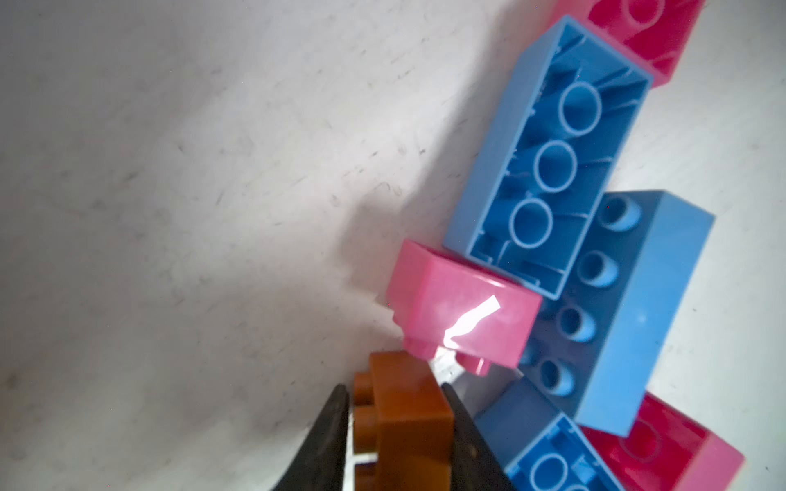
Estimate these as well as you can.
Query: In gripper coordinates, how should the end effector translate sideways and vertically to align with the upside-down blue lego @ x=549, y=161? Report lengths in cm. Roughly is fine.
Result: Right by 5 cm / up by 7 cm
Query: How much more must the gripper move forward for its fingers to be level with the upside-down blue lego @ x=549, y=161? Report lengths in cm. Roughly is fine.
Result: 2 cm
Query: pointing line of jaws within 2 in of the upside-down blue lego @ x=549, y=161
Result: No
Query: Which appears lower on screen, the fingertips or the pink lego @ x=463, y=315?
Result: The fingertips
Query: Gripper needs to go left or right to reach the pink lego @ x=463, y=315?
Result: Right
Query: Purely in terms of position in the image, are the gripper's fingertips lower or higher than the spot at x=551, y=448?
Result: Higher
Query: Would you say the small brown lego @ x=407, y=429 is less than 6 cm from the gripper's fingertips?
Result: Yes
